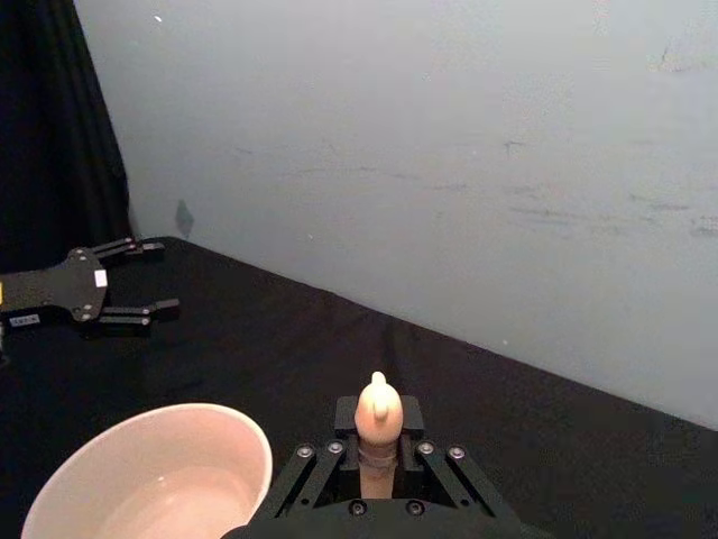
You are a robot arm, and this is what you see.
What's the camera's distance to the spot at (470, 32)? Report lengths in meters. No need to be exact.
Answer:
approximately 0.39 meters
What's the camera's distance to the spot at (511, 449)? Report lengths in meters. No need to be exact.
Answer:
approximately 0.36 meters
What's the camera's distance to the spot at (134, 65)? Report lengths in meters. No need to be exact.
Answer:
approximately 0.75 meters
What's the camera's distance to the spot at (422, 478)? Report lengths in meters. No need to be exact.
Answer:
approximately 0.13 meters
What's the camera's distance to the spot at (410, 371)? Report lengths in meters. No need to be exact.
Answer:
approximately 0.45 meters
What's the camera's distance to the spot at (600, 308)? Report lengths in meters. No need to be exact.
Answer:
approximately 0.40 meters
